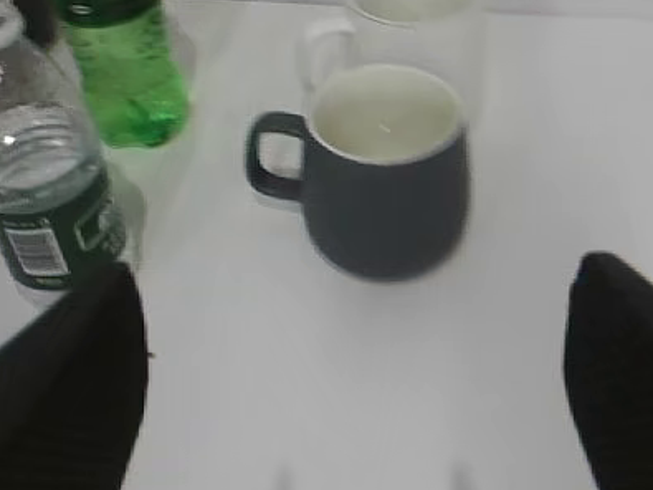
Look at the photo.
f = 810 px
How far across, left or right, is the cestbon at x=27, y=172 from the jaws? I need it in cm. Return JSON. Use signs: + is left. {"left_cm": 13.4}
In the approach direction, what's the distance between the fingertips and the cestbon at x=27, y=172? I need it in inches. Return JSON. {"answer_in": 8.2}
